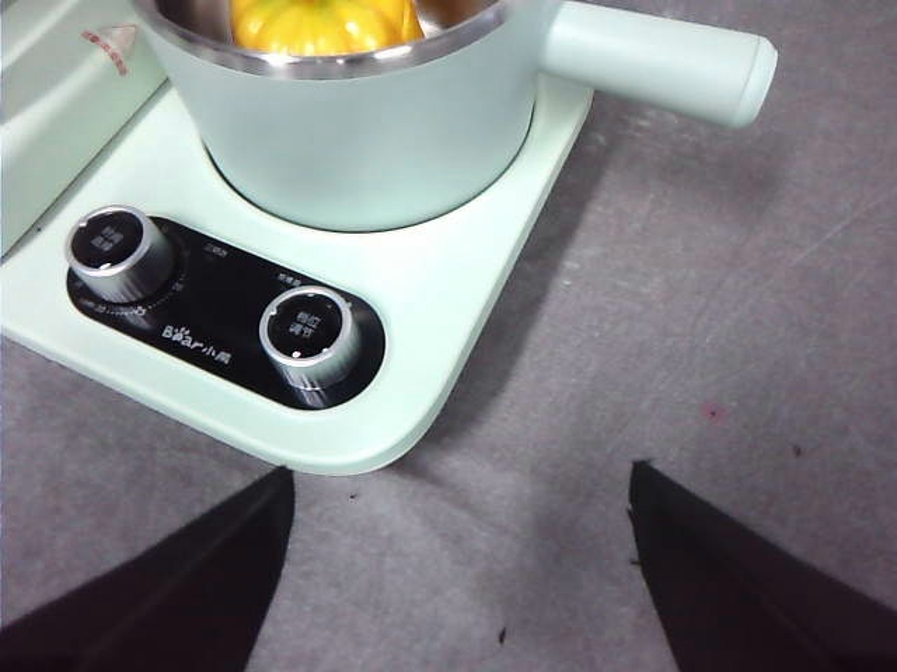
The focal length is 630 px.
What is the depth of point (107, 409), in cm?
28.9
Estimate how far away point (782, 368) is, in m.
0.294
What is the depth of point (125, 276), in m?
0.236
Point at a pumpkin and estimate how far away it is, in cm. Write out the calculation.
Position in the image: (327, 24)
Edge pixels: (233, 28), (421, 28)
Size in the image = 421 - 233 = 188 px
Physical size ≈ 7.6 cm
Depth = focal length · physical size / size in the image = 630 · 7.6 / 188 = 25.5 cm
